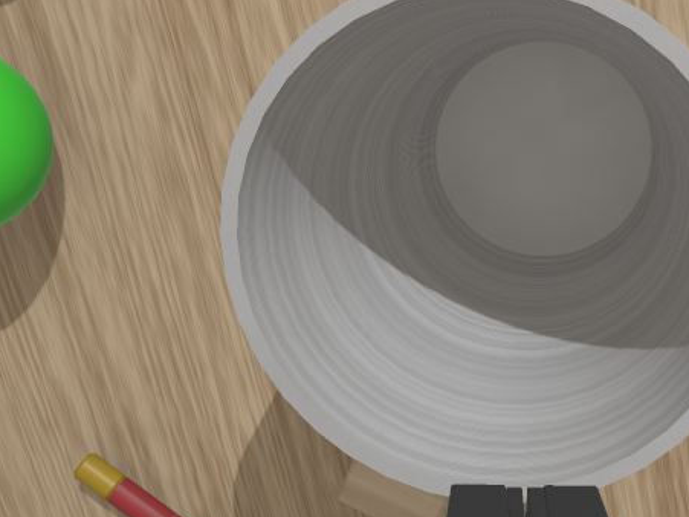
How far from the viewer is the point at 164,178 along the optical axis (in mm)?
272

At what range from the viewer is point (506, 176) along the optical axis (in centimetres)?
23.6

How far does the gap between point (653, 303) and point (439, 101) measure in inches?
3.17

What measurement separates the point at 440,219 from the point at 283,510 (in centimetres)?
11.7

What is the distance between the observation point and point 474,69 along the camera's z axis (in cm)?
23.1

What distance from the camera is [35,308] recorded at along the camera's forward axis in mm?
298

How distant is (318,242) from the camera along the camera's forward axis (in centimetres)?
18.1

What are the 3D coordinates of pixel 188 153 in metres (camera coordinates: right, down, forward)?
(-0.044, -0.030, 0.267)

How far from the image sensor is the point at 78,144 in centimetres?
27.7

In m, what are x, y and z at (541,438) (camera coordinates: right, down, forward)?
(0.036, 0.033, 0.163)

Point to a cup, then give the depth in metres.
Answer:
(495, 231), 0.242 metres

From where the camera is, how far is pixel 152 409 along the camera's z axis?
0.297 meters

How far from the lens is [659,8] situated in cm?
21.7
